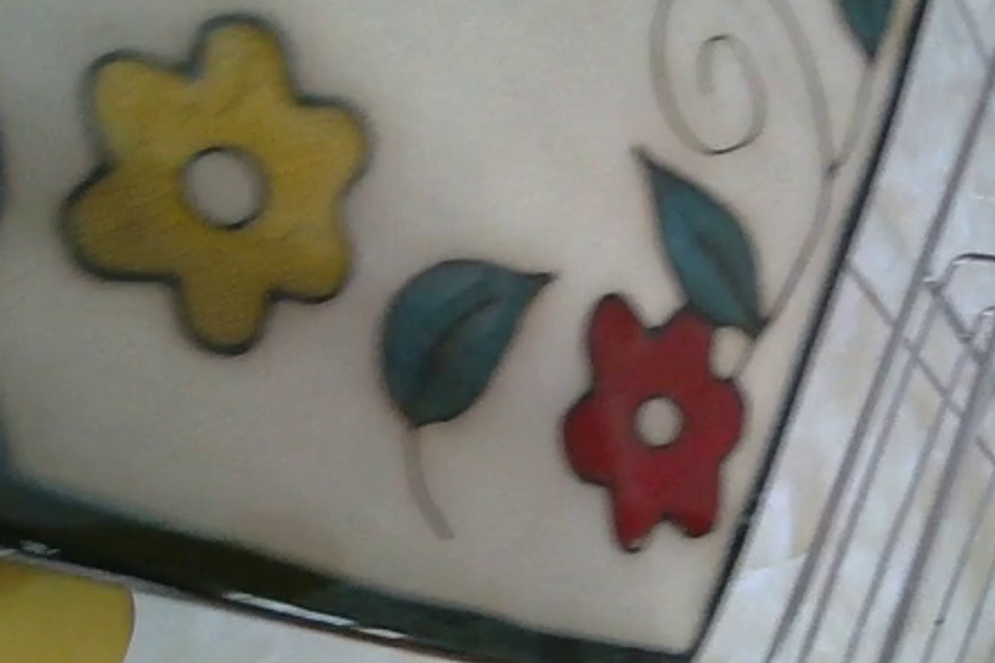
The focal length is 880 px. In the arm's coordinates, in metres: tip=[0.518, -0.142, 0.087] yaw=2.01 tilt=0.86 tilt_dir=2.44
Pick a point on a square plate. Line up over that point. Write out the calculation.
Square plate: at (500, 315)
Where the gripper would land: (393, 501)
Gap right in the image ~ 0.018 m
Gap up in the image ~ 0.022 m
Image right, in the arm's axes = (cos(yaw), sin(yaw)) = (cos(2.01), sin(2.01)) = (-0.425, 0.905)
Image up, in the arm's axes = (-sin(yaw), cos(yaw)) = (-0.905, -0.425)
Move = gap right * image right + gap up * image up = 0.018 * (-0.425, 0.905) + 0.022 * (-0.905, -0.425) = (-0.028, 0.007) m
New position = tip + move = (0.518, -0.142) + (-0.028, 0.007) = (0.490, -0.135) m
Distance to move = sqrt((-0.028)**2 + 0.007**2) = 0.029 m
Already lined up (within 0.02 m)? 0.029 >= 0.02, so no
